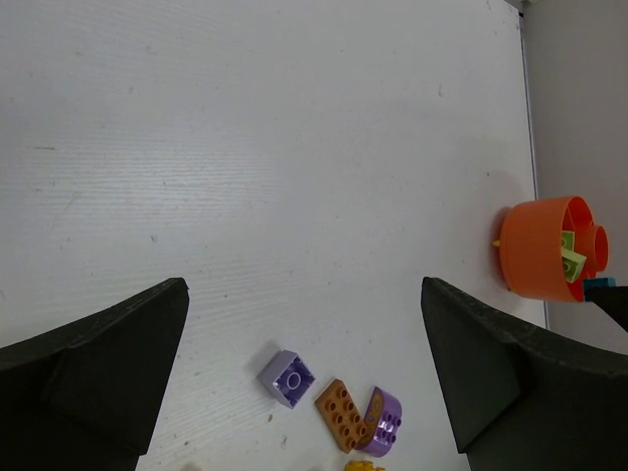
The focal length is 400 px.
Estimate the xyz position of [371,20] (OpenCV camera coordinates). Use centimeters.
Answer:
(6.2, -23.2, 42.6)

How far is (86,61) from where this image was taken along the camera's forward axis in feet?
0.820

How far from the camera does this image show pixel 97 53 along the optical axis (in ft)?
0.834

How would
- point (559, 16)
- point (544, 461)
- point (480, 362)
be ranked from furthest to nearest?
1. point (559, 16)
2. point (480, 362)
3. point (544, 461)

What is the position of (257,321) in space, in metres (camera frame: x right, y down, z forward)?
(-0.046, 0.070, 0.317)

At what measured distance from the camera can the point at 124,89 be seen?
26.3 centimetres

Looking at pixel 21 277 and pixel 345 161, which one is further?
pixel 345 161

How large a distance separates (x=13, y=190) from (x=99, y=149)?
5.3cm

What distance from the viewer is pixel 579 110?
27.07 inches

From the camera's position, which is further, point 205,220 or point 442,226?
point 442,226

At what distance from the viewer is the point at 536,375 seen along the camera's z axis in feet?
0.234

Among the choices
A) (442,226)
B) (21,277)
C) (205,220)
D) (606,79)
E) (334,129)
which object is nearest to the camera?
(21,277)

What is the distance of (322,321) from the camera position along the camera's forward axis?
36.0cm

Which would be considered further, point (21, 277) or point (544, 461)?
point (21, 277)

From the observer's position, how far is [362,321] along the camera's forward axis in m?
0.393

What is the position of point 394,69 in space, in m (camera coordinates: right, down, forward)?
(0.090, -0.187, 0.445)

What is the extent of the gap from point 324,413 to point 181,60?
0.311 metres

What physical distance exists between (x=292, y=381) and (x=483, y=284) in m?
0.346

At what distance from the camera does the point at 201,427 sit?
0.931ft

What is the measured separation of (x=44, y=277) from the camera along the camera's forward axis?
23.0cm

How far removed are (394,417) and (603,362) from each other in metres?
0.361

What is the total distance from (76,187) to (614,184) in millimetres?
781

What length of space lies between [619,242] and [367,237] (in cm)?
53.2
